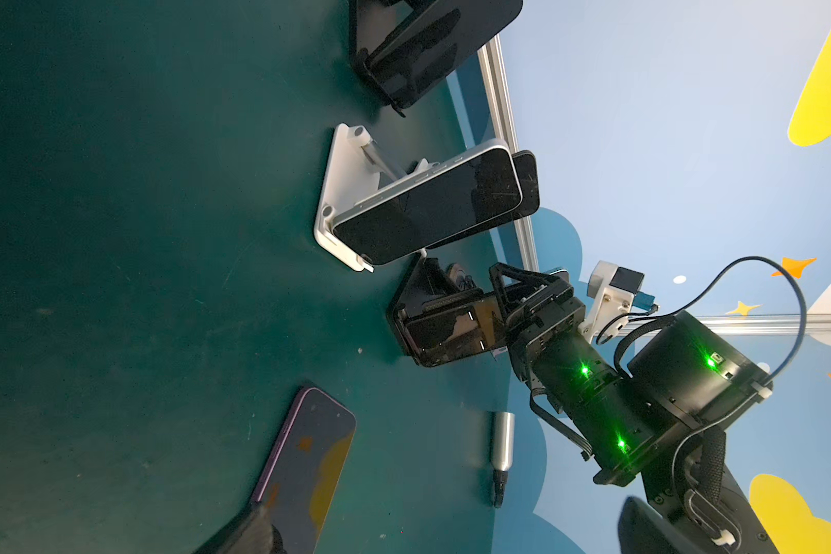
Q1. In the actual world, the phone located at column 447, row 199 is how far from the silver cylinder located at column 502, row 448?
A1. 23.8 in

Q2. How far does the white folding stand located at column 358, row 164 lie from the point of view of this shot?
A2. 12.2 in

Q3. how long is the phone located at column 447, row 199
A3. 5.7 in

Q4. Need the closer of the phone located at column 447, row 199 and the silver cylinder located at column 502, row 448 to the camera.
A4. the phone

